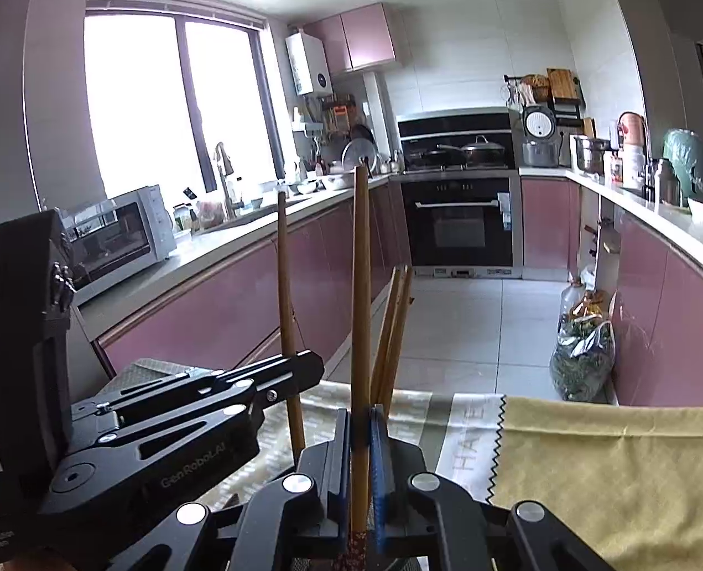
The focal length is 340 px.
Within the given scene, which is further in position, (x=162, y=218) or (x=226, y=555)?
(x=162, y=218)

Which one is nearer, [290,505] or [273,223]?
[290,505]

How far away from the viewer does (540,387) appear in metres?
1.237

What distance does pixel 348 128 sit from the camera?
2655mm

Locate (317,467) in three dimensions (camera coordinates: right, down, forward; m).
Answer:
(-0.010, 0.050, 0.084)

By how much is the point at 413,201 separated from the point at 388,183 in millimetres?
219

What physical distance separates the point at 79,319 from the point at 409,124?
2.630 m

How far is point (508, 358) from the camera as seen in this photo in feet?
4.845

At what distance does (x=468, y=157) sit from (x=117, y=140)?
83.55 inches

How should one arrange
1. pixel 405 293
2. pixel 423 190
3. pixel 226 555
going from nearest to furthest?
pixel 226 555, pixel 405 293, pixel 423 190

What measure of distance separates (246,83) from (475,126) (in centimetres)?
169.0

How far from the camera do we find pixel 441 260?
244.1 centimetres

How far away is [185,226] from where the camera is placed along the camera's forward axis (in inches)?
56.77

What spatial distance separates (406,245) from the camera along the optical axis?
2.493m

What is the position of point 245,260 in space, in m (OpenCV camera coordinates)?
(-0.342, -0.087, 1.072)

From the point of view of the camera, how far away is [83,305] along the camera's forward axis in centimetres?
72.7

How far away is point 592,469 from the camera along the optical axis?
198 millimetres

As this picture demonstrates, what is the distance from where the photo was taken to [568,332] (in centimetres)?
113.6

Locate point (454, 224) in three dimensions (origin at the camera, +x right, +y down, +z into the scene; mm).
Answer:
(714, -441, 2292)

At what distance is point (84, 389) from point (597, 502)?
77.0 centimetres

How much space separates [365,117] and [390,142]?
33.6 cm

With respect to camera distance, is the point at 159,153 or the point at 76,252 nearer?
the point at 76,252

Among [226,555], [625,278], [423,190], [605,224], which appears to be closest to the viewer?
[226,555]
